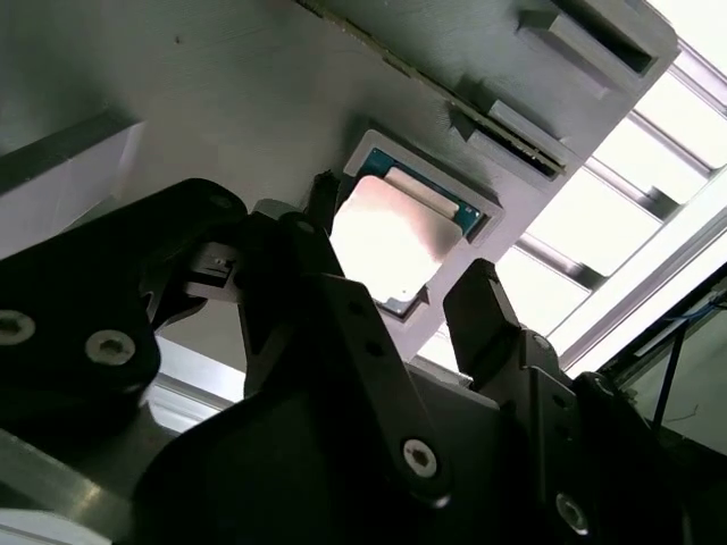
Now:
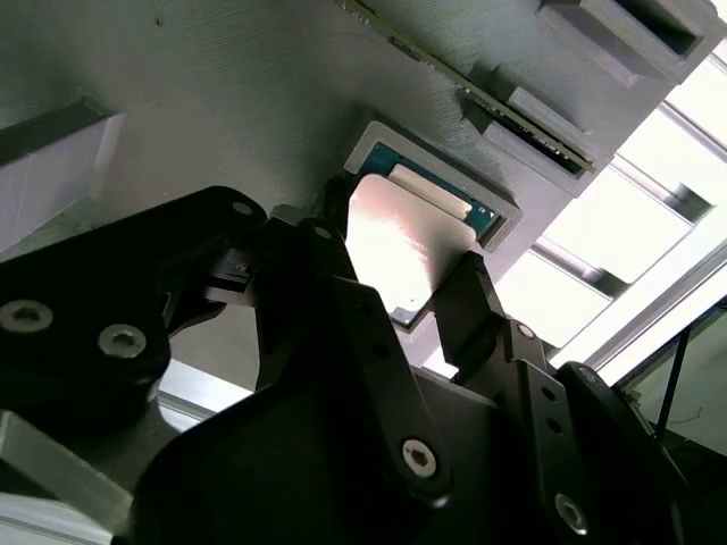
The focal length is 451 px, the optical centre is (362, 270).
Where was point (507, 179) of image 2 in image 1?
[491, 181]
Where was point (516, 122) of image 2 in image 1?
[495, 131]
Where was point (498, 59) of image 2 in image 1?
[482, 74]
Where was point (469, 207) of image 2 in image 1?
[457, 206]
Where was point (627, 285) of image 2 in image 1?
[605, 278]
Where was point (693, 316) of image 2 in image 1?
[665, 307]
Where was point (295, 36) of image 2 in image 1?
[300, 54]
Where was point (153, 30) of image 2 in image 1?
[173, 47]
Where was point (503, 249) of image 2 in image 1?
[489, 245]
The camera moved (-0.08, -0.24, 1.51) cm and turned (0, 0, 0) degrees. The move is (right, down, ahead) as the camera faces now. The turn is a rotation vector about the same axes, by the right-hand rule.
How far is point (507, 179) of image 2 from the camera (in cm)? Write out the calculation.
In image 1: (491, 181)
Lens distortion: small
Corrected for the turn = (491, 181) rotated by (0, 0, 0) degrees = (491, 181)
Disparity in x = 491 - 507 = -16 px
Pixels from centre = 491 - 362 = 129 px
Depth = (focal length * move right - pixels from centre * move ahead) / disparity = (451 * (-0.08) - 129 * 1.51) / (-16) = (-36.08 - 194.79) / (-16) = -230.87 / (-16) = 14.4 cm
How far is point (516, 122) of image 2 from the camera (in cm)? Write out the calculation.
In image 1: (495, 131)
Lens distortion: small
Corrected for the turn = (495, 131) rotated by (0, 0, 0) degrees = (495, 131)
Disparity in x = 495 - 516 = -21 px
Pixels from centre = 495 - 362 = 133 px
Depth = (focal length * move right - pixels from centre * move ahead) / disparity = (451 * (-0.08) - 133 * 1.51) / (-21) = (-36.08 - 200.83) / (-21) = -236.91 / (-21) = 11.3 cm
